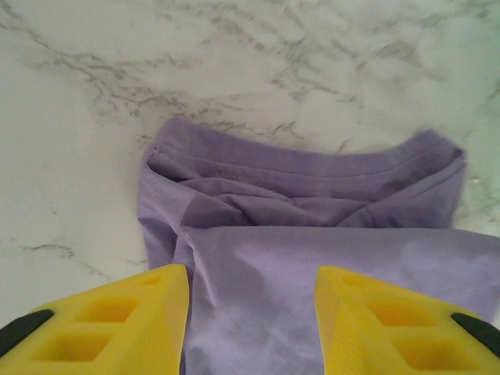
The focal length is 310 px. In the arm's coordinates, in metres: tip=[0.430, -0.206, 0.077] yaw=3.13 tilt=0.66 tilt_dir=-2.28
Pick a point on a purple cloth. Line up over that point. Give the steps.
Purple cloth: pixel (252, 214)
Where the gripper would land: (211, 253)
Offset right in the picture: about 0.025 m
Offset up in the picture: about 0.014 m
Picture right, in the arm's axes = (cos(yaw), sin(yaw)) = (cos(3.13), sin(3.13)) = (-1.000, 0.012)
Picture up, in the arm's axes = (-sin(yaw), cos(yaw)) = (-0.012, -1.000)
Move = offset right * picture right + offset up * picture up = 0.025 * (-1.000, 0.012) + 0.014 * (-0.012, -1.000) = (-0.025, -0.014) m
New position = tip + move = (0.430, -0.206) + (-0.025, -0.014) = (0.405, -0.220) m
Length of the move = sqrt((-0.025)^2 + (-0.014)^2) = 0.029 m
Lined up before the move (within 0.02 m)? 0.029 >= 0.02, so no
